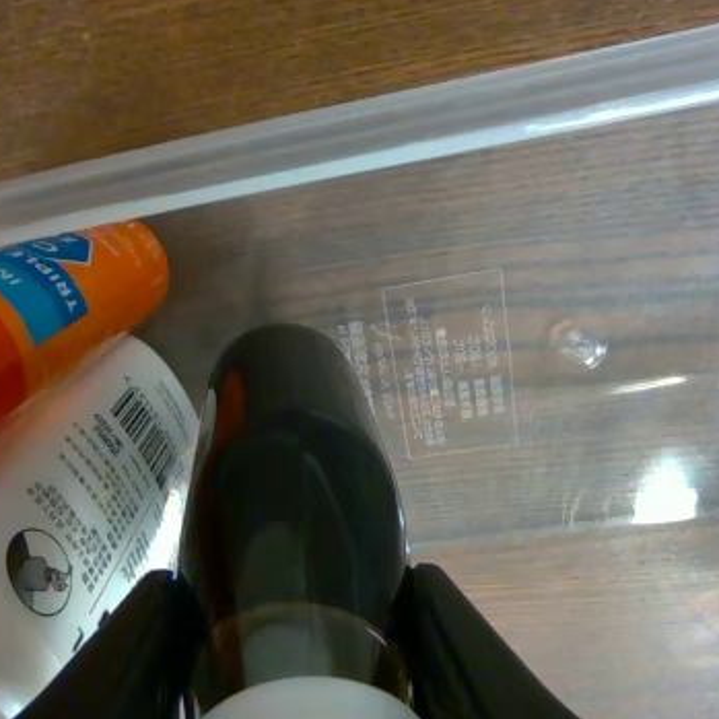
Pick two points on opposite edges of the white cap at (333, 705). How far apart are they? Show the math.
Real span ≈ 1.9 cm
Edge pixels: (219, 705), (406, 705)
Span in pixels = 406 - 219 = 187 px
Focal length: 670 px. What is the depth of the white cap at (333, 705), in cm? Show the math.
Depth = focal length * real span / span in pixels = 670 * 1.9 / 187 = 6.8 cm
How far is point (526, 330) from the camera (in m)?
0.169
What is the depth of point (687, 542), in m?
0.189
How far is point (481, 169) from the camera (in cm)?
15.7
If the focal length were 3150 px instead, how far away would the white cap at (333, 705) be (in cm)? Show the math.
Depth = focal length * real span / span in pixels = 3150 * 1.9 / 187 = 32.0 cm
